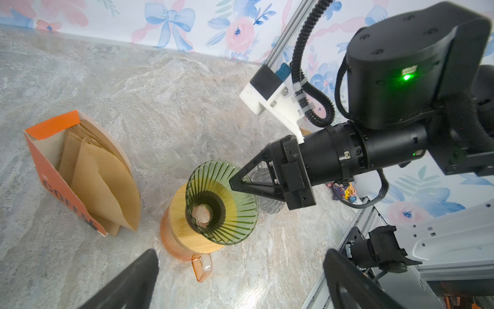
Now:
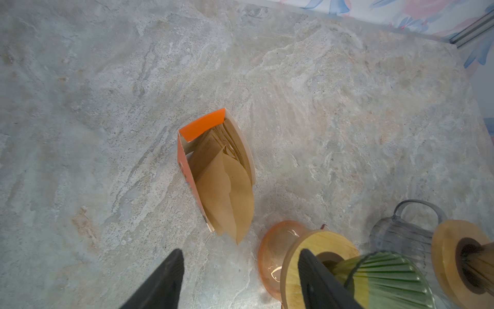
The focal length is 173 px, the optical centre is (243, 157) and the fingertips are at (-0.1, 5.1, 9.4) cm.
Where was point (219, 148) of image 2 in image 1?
[80, 142]
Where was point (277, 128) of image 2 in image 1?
[154, 133]
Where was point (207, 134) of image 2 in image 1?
[66, 136]
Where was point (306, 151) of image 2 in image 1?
[185, 145]
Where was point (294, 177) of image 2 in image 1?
[180, 166]
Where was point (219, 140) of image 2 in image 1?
[79, 137]
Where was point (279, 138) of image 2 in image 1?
[158, 141]
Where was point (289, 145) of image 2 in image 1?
[169, 144]
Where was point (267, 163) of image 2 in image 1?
[152, 162]
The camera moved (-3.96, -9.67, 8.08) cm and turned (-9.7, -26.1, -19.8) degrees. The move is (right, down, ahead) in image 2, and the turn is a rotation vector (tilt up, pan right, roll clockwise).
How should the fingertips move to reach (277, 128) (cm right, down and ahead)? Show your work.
In image 1: (154, 133)
Lens distortion: small
Corrected for the turn = (154, 133) rotated by (9.7, 26.1, 19.8) degrees = (254, 92)
Parallax in y = 92 − 128 = -36 px
Pixels from centre = 92 − 157 = -65 px
Depth = (focal length × move down − pixels from centre × move ahead) ÷ parallax = (173 × (-9.67) − (-65) × 8.08) ÷ (-36) = (-1672.91 − (-525.2)) ÷ (-36) = -1147.71 ÷ (-36) = 31.9 cm
Right of the camera ≈ 6.3 cm
Down from the camera ≈ -5.1 cm
Offset = (right, down, depth) − fingertips = (6.3, -5.1, 31.9) − (-0.1, 5.1, 9.4) = (6.4, -10.2, 22.5) cm
Between the fingers? no
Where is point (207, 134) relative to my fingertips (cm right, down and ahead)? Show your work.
In image 1: (66, 136)
Lens distortion: small
Corrected for the turn = (66, 136) rotated by (9.7, 26.1, 19.8) degrees = (193, 80)
Parallax in y = 80 − 134 = -54 px
Pixels from centre = 80 − 157 = -77 px
Depth = (focal length × move down − pixels from centre × move ahead) ÷ parallax = (173 × (-9.67) − (-77) × 8.08) ÷ (-54) = (-1672.91 − (-622.16)) ÷ (-54) = -1050.75 ÷ (-54) = 19.5 cm
Right of the camera = (x − centre x) × depth ÷ focal length = (207 − 243) × 19.5 ÷ 173 = -4.1 cm
Down from the camera = (y − centre y) × depth ÷ focal length = (134 − 157) × 19.5 ÷ 173 = -2.6 cm
Offset = (right, down, depth) − fingertips = (-4.1, -2.6, 19.5) − (-0.1, 5.1, 9.4) = (-4.0, -7.7, 10.1) cm
Between the fingers? no
